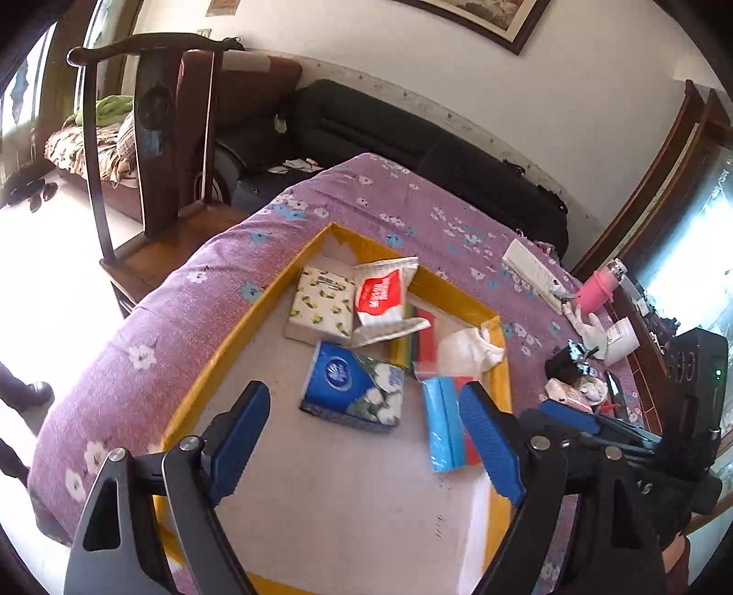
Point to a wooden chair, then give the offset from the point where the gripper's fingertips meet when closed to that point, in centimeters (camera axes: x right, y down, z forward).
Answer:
(151, 151), offset (-48.9, -39.4, 30.0)

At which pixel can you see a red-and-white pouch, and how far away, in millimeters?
[385,298], 248 millimeters

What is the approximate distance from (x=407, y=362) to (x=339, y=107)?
1544 mm

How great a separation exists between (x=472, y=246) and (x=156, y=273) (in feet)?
2.26

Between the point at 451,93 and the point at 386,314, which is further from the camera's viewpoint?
the point at 451,93

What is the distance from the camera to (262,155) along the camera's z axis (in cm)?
110.3

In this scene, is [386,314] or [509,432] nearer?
[509,432]

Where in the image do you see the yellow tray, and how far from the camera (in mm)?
[238,339], 174 mm

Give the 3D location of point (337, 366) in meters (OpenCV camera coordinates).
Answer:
(-0.020, 0.042, 0.200)

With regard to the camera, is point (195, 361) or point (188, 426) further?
point (195, 361)

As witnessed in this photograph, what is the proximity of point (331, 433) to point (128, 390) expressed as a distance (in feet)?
0.49

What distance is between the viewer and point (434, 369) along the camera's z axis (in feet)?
0.82

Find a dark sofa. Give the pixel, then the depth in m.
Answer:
(412,133), 1.306 m

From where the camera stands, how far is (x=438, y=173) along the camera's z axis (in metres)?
1.35

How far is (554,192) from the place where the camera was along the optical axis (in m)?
1.44

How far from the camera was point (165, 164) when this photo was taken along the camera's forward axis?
486mm

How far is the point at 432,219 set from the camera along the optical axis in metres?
0.53

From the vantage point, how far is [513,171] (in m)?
1.37

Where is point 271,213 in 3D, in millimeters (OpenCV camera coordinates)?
(-118, -119, 327)

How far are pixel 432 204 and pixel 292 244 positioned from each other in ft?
1.33

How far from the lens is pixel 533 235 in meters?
1.42

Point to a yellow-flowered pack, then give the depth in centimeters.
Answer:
[321, 307], 23.1 centimeters
